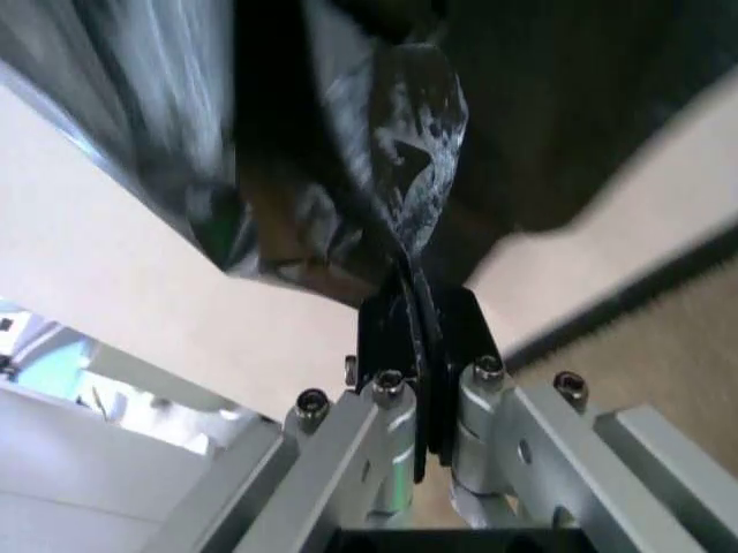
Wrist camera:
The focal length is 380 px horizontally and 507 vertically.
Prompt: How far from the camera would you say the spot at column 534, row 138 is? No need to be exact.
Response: 26 centimetres.

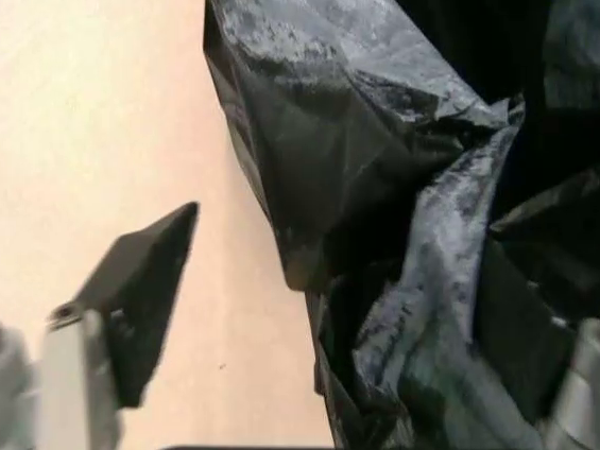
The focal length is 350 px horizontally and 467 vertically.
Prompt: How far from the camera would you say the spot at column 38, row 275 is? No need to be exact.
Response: 23 centimetres.

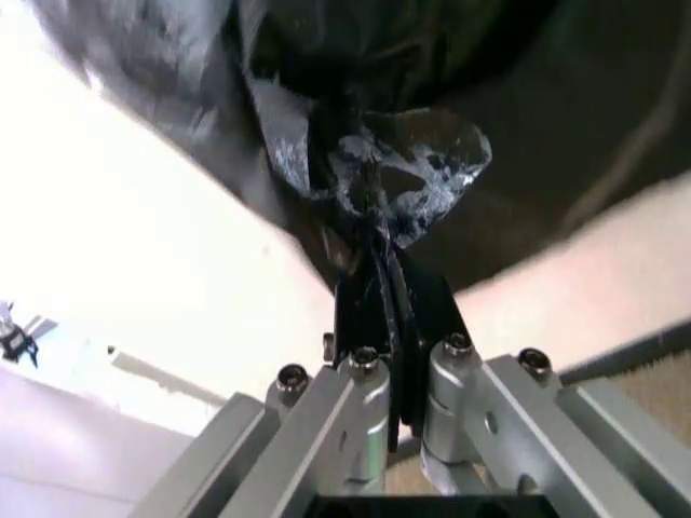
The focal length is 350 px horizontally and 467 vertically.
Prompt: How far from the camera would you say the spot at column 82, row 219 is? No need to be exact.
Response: 32 centimetres.

